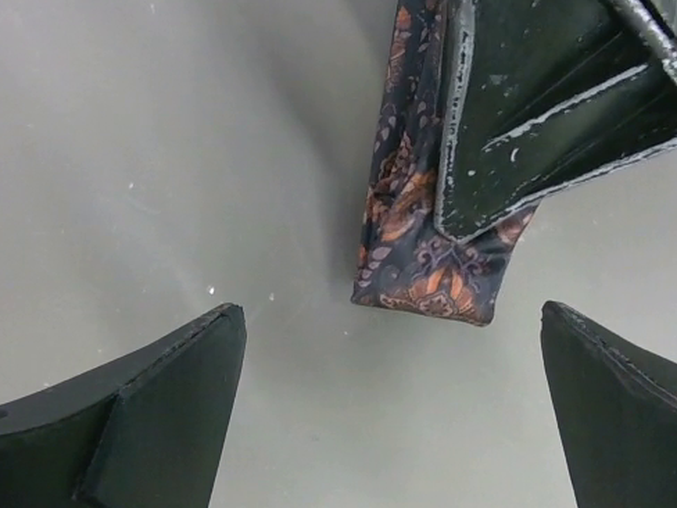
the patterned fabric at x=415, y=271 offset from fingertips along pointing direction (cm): 3.1
